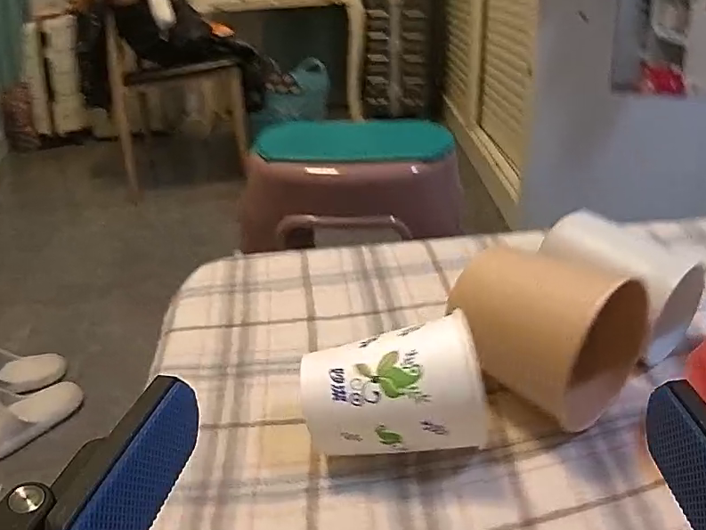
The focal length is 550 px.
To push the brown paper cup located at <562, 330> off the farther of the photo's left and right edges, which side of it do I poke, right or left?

Right.

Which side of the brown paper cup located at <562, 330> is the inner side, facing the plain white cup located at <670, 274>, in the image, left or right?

Right.

